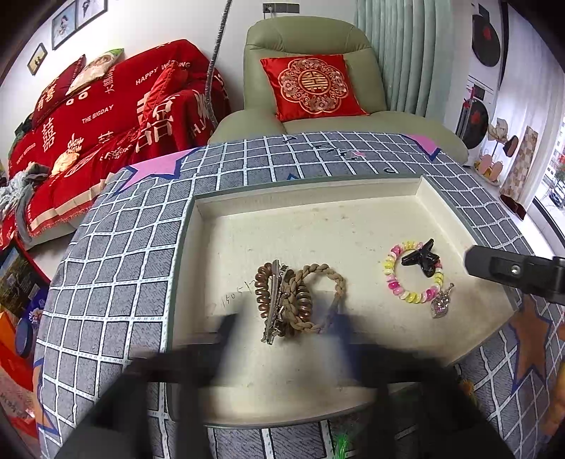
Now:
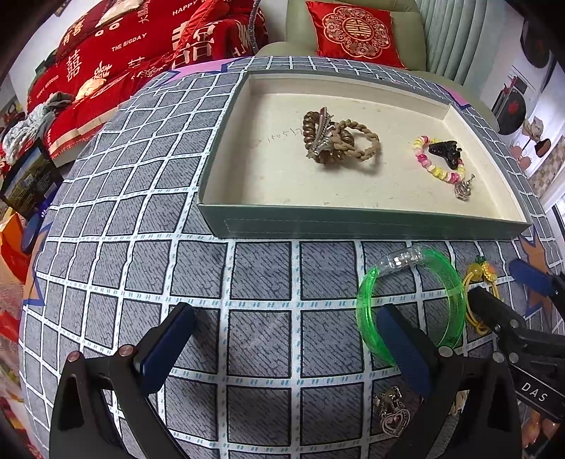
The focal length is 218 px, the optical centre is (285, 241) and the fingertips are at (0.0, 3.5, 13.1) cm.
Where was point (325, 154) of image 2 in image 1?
[281, 328]
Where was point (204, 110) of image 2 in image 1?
[158, 246]
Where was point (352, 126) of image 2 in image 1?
[312, 270]
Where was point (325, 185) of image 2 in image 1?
[285, 363]
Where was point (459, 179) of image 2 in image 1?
[436, 293]
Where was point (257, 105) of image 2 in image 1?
[210, 240]
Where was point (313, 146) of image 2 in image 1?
[265, 324]
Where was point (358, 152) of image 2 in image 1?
[316, 327]
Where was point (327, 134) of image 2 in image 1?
[281, 306]
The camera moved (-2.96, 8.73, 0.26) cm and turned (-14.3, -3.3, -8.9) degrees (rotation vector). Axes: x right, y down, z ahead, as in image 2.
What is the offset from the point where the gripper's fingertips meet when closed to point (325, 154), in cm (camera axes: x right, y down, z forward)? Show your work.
Match in image 1: (281, 328)
Lens distortion: too large to triangulate
Depth by eye ≈ 14.9 cm
Right of the camera ≈ 3.0 cm
Down from the camera ≈ -6.4 cm
Offset = (right, down, depth) - fingertips = (3.0, -6.4, 14.9) - (0.0, 3.5, 13.1) = (3.0, -9.9, 1.8) cm
Between the fingers? no
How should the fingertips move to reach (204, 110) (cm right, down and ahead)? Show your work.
Match in image 1: (158, 246)
Lens distortion: too large to triangulate
Depth by eye ≈ 21.3 cm
Right of the camera ≈ -9.5 cm
Down from the camera ≈ -15.7 cm
Offset = (right, down, depth) - fingertips = (-9.5, -15.7, 21.3) - (0.0, 3.5, 13.1) = (-9.5, -19.2, 8.2) cm
Between the fingers? no
